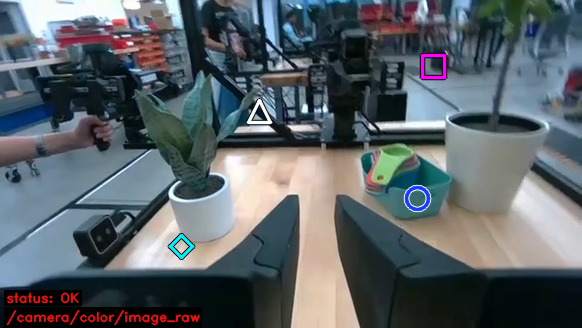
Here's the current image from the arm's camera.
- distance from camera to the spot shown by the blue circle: 449 millimeters
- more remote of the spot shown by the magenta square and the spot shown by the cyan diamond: The spot shown by the magenta square
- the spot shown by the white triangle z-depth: 773 millimeters
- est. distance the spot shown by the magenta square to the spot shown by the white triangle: 5345 millimeters
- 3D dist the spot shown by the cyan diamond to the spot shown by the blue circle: 366 millimeters
